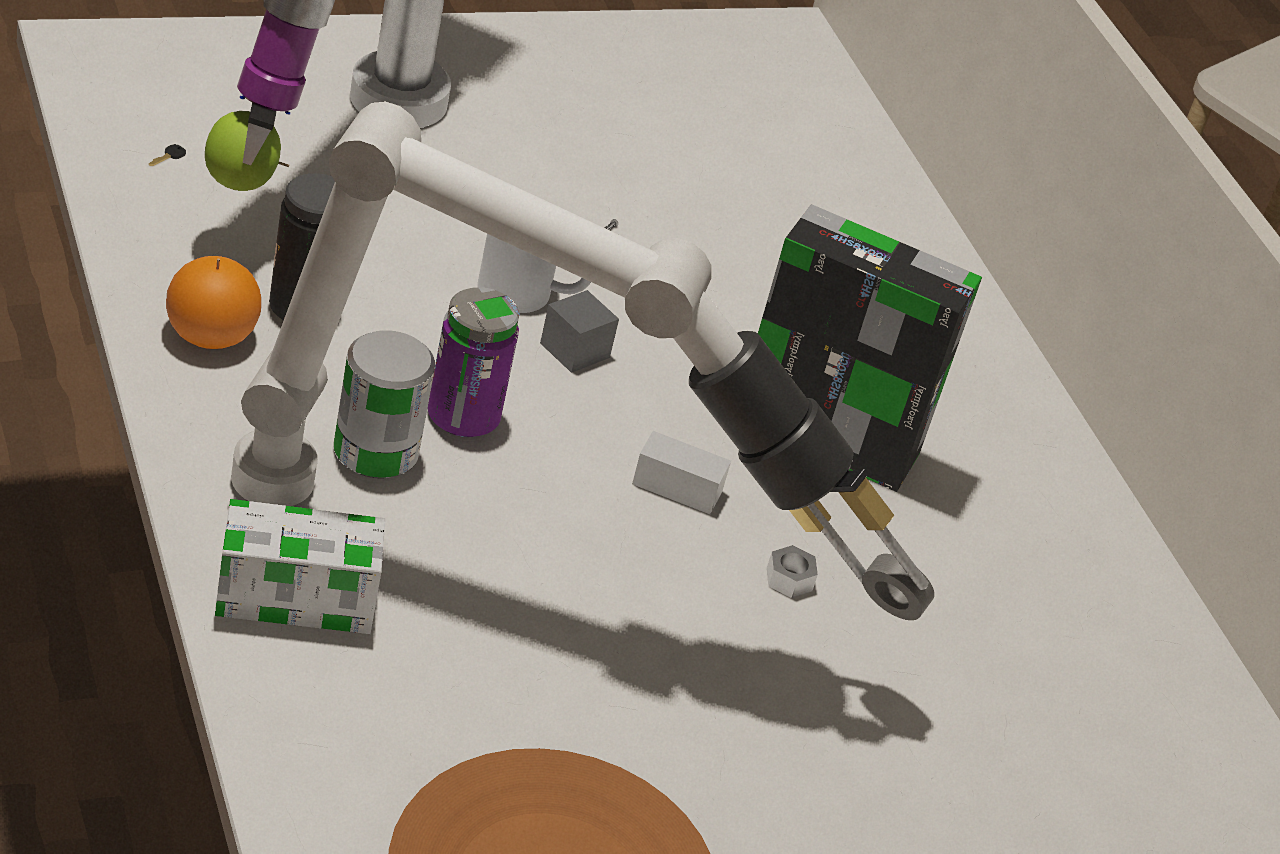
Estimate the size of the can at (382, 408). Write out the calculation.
Real span ≈ 12.6 cm
Edge pixels: (370, 476), (396, 331)
Apparent span = sqrt((396 - 370)^2 + (476 - 331)^2) = 147 px
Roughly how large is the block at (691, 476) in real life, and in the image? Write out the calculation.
Real span ≈ 7.7 cm
Edge pixels: (639, 456), (722, 488)
Apparent span = sqrt((722 - 639)^2 + (488 - 456)^2) = 89 px
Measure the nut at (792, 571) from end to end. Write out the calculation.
Real span ≈ 4.1 cm
Edge pixels: (768, 563), (815, 579)
Apparent span = sqrt((815 - 768)^2 + (579 - 563)^2) = 50 px
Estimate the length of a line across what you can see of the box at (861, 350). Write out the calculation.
Real span ≈ 17.0 cm
Edge pixels: (764, 310), (943, 385)
Apparent span = sqrt((943 - 764)^2 + (385 - 310)^2) = 194 px
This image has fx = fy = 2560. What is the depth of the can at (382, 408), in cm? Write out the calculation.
Distance from the camera = focal length * real span / apparent span = 2560 * 12.6 / 147 = 219.4 cm
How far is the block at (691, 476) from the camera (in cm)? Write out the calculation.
Distance from the camera = focal length * real span / apparent span = 2560 * 7.7 / 89 = 221.5 cm
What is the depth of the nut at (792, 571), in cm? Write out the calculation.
Distance from the camera = focal length * real span / apparent span = 2560 * 4.1 / 50 = 209.9 cm
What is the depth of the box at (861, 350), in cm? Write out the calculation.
Distance from the camera = focal length * real span / apparent span = 2560 * 17.0 / 194 = 224.3 cm
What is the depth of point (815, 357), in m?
2.257
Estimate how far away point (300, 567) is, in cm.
199.6
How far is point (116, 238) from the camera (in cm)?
236.1
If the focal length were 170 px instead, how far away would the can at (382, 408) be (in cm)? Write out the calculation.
Distance from the camera = focal length * real span / apparent span = 170 * 12.6 / 147 = 14.6 cm
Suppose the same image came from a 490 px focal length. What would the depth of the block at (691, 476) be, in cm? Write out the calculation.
Distance from the camera = focal length * real span / apparent span = 490 * 7.7 / 89 = 42.4 cm
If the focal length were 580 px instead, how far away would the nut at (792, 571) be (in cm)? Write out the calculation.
Distance from the camera = focal length * real span / apparent span = 580 * 4.1 / 50 = 47.6 cm
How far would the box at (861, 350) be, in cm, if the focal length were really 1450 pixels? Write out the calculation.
Distance from the camera = focal length * real span / apparent span = 1450 * 17.0 / 194 = 127.1 cm
